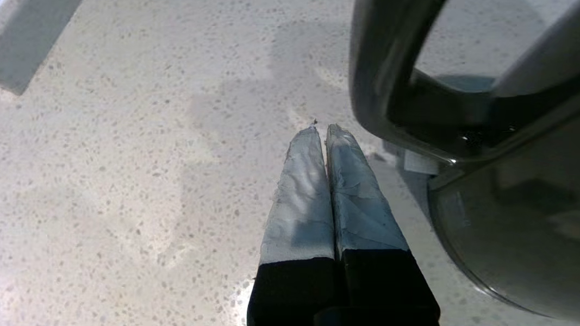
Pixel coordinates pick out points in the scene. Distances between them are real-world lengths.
Between the spot at pixel (230, 63) and the spot at pixel (266, 94), the distance is 40 millimeters.
The estimated depth of the spot at pixel (230, 63) from the camera is 277 millimeters.
The spot at pixel (264, 137) appears at a camera distance of 258 millimeters.
Looking through the camera, the spot at pixel (94, 270) is about 247 millimeters away.
The Euclidean distance from the spot at pixel (94, 270) to the spot at pixel (17, 89) measures 166 millimeters.
In camera coordinates, the spot at pixel (17, 89) has a depth of 285 millimeters.
From where the picture was taken, the spot at pixel (261, 156) is about 255 millimeters away.
